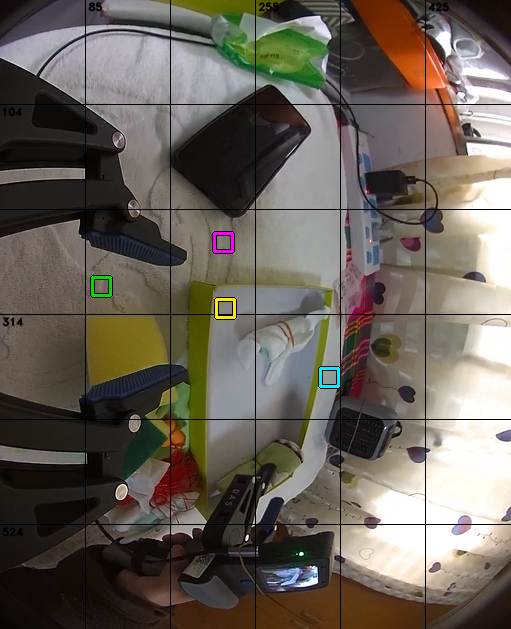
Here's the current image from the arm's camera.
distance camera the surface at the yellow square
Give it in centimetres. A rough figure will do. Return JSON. {"estimate_cm": 20}
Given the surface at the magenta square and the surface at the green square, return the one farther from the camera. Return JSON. {"estimate": "surface at the magenta square"}
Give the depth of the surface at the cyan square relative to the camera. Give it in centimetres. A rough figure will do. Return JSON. {"estimate_cm": 38}
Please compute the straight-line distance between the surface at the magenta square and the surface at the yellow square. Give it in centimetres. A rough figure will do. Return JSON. {"estimate_cm": 6}
